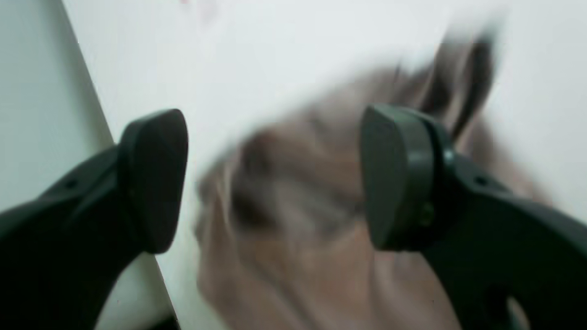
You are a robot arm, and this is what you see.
distance camera the blurred mauve-brown mass at <312, 271>

24.1 centimeters

